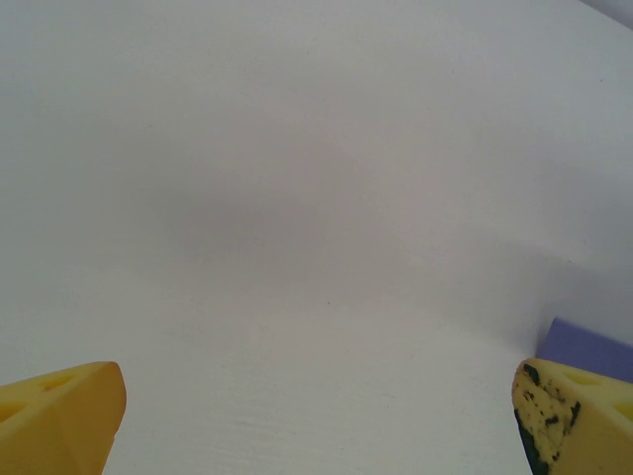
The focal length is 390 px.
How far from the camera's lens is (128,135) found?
0.230 meters

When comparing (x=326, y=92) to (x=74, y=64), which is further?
(x=326, y=92)

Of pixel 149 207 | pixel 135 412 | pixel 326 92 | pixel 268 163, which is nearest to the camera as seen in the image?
pixel 135 412

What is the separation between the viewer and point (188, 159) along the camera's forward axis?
238 mm

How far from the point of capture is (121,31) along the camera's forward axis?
0.248 metres

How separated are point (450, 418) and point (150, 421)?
17.7 cm

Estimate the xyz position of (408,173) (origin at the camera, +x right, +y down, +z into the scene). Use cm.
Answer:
(7.1, -4.7, 28.8)

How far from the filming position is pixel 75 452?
7.8 cm

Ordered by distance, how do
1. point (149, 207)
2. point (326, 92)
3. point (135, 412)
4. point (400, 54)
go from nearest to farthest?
point (135, 412) < point (149, 207) < point (326, 92) < point (400, 54)

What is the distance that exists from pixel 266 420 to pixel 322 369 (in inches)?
1.64

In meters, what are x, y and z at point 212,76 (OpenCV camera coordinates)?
(-0.068, -0.108, 0.260)

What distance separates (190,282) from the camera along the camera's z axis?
21.8 centimetres

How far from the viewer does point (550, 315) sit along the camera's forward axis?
292 mm

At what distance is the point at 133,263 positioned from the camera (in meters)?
0.211

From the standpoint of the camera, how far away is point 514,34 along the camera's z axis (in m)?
0.380

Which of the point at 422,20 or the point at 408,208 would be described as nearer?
the point at 408,208

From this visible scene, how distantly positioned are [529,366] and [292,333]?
0.156 meters

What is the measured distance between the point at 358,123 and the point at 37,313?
0.758ft

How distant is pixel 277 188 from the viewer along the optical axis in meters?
0.251

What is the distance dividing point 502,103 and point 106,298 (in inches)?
13.71

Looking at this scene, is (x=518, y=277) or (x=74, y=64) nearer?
(x=74, y=64)

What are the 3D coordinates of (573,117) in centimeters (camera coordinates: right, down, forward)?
(25.2, -11.6, 37.2)

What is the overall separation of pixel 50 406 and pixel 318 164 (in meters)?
0.218
